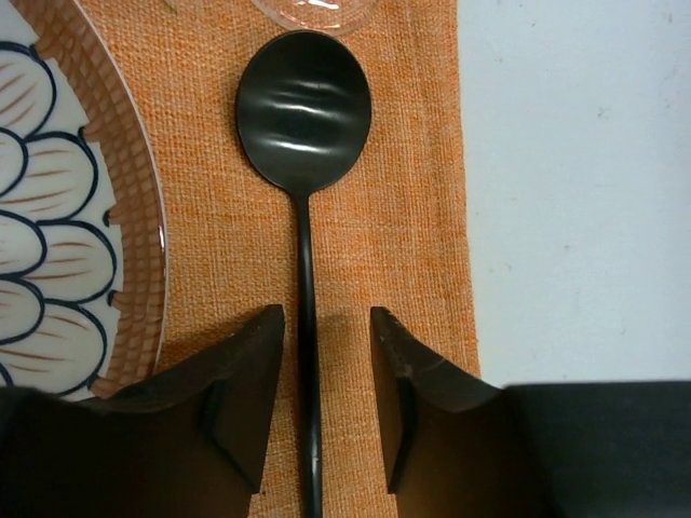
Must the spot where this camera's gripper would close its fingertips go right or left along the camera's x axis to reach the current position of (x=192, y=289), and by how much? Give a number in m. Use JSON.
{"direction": "left", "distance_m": 0.045}

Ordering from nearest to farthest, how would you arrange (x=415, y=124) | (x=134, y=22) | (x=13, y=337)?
(x=13, y=337) < (x=134, y=22) < (x=415, y=124)

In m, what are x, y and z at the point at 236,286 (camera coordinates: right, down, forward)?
(-0.038, 0.007, 0.144)

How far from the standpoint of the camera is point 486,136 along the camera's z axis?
0.212 meters

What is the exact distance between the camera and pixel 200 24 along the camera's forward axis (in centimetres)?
13.9

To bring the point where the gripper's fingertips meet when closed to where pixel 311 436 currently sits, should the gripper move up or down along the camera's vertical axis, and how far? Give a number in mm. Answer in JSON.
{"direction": "down", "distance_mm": 46}

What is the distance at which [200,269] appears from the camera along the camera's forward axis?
138 mm

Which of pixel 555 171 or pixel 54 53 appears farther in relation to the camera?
pixel 555 171

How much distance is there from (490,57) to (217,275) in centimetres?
17.7

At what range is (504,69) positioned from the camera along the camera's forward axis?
22.0cm

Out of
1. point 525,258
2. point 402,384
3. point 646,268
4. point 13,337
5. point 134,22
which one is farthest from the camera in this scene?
point 646,268

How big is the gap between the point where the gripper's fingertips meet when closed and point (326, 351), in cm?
1.9

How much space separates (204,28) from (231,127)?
3.3cm

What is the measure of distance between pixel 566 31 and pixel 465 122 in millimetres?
107

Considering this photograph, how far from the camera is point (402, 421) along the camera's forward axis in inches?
3.48

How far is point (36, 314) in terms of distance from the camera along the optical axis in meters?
0.109

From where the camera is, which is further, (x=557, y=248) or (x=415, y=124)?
(x=557, y=248)

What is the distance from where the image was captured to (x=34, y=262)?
0.359 ft

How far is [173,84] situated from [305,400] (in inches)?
4.55

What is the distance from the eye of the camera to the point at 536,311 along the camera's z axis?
0.746ft

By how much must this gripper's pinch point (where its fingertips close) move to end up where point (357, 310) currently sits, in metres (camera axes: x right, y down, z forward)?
(0.010, 0.001, 0.014)

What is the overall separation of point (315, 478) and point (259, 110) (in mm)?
130

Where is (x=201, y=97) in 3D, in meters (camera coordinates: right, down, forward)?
(-0.049, -0.055, 0.139)

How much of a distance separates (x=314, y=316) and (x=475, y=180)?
0.363ft

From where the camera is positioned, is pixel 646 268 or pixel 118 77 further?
pixel 646 268

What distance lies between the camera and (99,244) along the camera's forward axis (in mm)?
107

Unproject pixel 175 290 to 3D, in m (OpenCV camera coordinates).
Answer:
(-0.055, 0.008, 0.135)
